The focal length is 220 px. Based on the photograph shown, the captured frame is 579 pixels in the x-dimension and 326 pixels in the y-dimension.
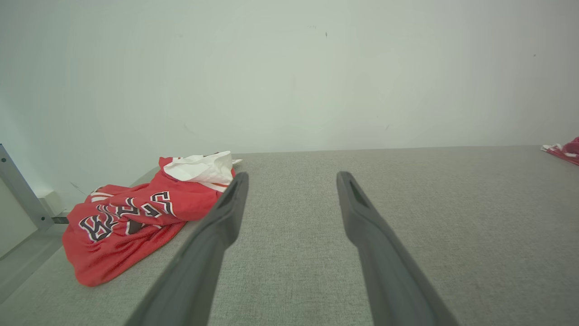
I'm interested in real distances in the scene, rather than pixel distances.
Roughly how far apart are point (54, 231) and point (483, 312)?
1128 millimetres

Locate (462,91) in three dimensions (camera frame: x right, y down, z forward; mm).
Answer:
(486, -226, 592)

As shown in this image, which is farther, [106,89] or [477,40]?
[106,89]

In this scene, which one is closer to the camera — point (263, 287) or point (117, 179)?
point (263, 287)

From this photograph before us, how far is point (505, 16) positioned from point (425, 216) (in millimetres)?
632

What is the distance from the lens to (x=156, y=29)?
1.770ft

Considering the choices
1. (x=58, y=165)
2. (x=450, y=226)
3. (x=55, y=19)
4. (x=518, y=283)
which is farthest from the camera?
(x=58, y=165)

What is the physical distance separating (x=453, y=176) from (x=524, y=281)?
7.68 inches

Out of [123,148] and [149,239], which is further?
[123,148]

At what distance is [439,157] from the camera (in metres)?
0.437

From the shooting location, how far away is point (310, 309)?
197 mm

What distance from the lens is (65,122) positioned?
64.0cm

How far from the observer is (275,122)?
638 mm

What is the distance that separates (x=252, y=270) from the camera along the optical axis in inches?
9.07

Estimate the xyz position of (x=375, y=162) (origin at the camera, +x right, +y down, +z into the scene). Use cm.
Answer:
(16.6, -1.9, 41.7)

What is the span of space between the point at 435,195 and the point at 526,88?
0.603 m

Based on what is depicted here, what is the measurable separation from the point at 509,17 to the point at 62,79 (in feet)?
4.001

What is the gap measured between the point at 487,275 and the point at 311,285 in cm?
17.8

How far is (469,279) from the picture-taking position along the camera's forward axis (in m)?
0.208

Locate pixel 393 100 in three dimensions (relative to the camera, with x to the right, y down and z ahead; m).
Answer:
(0.293, -0.201, 0.606)

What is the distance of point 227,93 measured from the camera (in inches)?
23.75

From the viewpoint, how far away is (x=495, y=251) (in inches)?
9.11

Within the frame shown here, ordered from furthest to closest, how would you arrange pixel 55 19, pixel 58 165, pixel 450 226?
pixel 58 165, pixel 55 19, pixel 450 226
